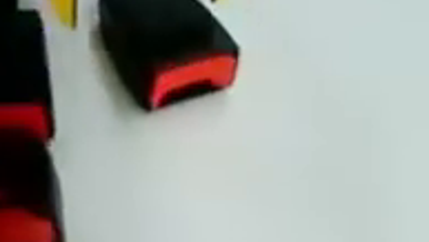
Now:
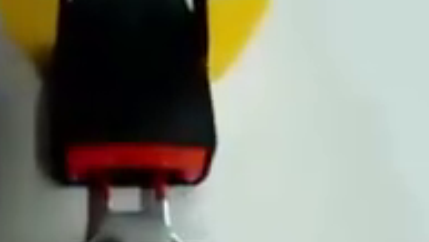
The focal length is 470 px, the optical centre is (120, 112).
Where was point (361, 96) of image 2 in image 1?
[312, 52]
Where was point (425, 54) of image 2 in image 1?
[361, 22]
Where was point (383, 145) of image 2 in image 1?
[333, 83]
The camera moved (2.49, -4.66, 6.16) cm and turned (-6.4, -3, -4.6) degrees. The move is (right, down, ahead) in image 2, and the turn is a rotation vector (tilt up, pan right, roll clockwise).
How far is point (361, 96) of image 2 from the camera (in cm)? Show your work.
Match in image 1: (312, 52)
Lens distortion: too large to triangulate
Depth by eye ≈ 18.4 cm
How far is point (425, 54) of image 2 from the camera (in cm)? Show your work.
Match in image 1: (361, 22)
Lens distortion: too large to triangulate
Depth by eye ≈ 20.0 cm
